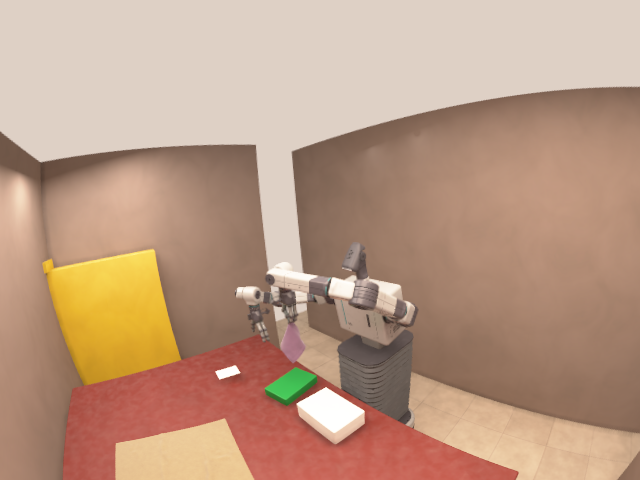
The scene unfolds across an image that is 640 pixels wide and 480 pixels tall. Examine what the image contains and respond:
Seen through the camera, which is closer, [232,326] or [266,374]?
[266,374]

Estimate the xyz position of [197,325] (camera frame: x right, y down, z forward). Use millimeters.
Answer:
(-1192, 832, 2406)

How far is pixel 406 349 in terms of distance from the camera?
144.2cm

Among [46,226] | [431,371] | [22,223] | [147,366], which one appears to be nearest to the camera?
[22,223]

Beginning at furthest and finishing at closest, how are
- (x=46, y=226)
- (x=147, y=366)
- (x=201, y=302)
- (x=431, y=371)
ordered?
(x=201, y=302), (x=431, y=371), (x=147, y=366), (x=46, y=226)

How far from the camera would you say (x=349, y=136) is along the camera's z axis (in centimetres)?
255.3

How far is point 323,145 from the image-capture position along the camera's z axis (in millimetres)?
2861

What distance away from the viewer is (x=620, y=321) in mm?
931

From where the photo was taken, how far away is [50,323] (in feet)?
4.07

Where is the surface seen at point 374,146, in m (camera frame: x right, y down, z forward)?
(0.491, -0.842, 2.347)

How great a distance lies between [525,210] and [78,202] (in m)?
3.36

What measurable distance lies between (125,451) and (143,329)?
1334mm

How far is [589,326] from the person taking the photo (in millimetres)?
1121

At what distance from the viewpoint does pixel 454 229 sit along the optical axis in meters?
1.90

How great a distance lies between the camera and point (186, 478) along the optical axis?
2.275 feet

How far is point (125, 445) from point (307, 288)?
1171 mm

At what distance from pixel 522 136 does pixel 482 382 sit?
191.6 cm

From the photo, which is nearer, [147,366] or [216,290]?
[147,366]

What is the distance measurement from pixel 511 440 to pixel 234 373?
197.9cm

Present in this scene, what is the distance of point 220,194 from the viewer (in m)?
2.50

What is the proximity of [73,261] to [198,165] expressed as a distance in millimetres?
1450

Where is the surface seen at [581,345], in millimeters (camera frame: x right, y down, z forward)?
(1775, 716, 1160)

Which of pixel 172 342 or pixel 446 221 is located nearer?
pixel 446 221
